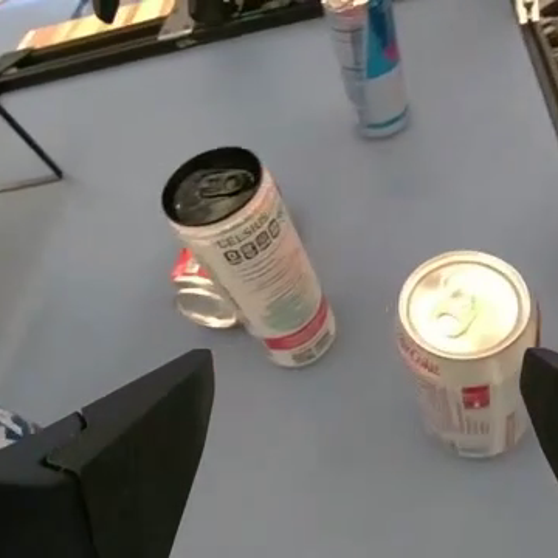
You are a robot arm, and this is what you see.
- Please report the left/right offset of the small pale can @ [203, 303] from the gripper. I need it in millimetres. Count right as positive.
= -94
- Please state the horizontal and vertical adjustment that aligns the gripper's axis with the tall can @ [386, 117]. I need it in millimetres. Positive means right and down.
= (+49, -42)
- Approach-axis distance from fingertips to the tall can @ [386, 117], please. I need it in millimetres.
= 392
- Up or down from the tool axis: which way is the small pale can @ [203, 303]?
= down
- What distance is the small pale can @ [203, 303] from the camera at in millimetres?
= 354
